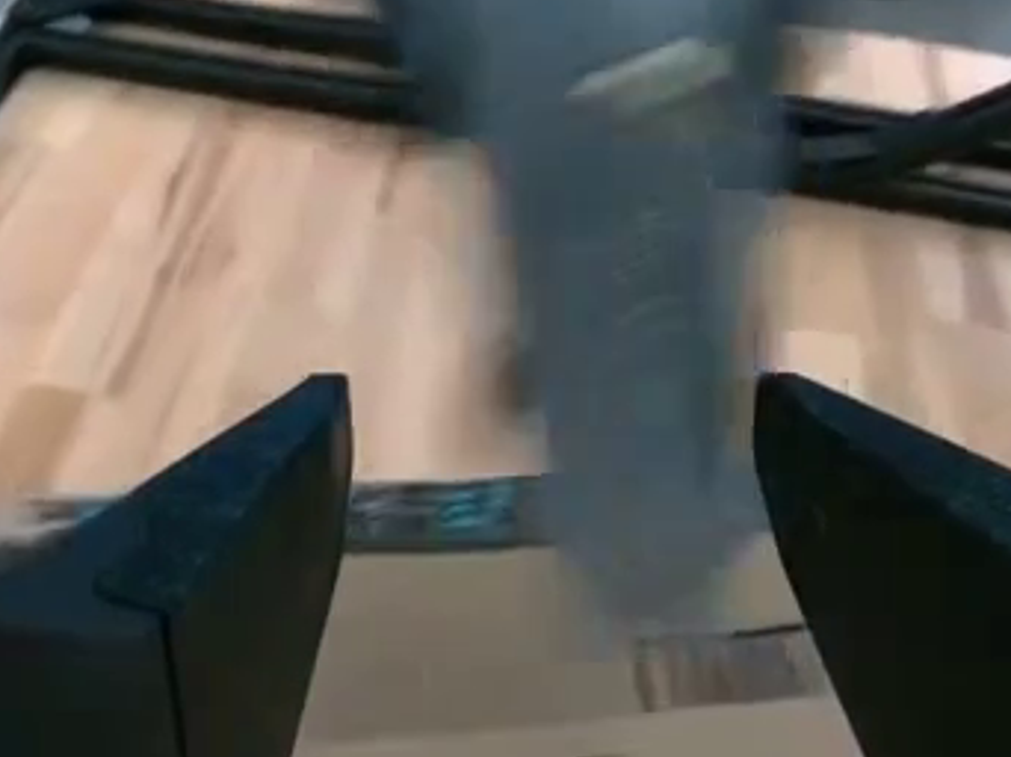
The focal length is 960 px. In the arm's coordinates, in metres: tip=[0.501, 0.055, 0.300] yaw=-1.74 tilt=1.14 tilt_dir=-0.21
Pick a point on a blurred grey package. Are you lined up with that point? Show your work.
Blurred grey package: pixel (634, 161)
Spot straight below the gripper: (565, 423)
Gap right in the picture ≈ 0.002 m
Gap up in the picture ≈ 0.001 m
Picture right, in the arm's axes = (cos(yaw), sin(yaw)) = (cos(-1.74), sin(-1.74)) = (-0.168, -0.986)
Picture up, in the arm's axes = (-sin(yaw), cos(yaw)) = (0.986, -0.168)
Move = gap right × picture right + gap up × picture up = 0.002 × (-0.168, -0.986) + 0.001 × (0.986, -0.168) = (0.001, -0.002) m
Target = tip + move = (0.501, 0.055) + (0.001, -0.002) = (0.502, 0.053) m
Distance to move = √(0.001² + (-0.002)²) = 0.002 m
Lined up (within 0.02 m)? 0.002 < 0.02, so yes
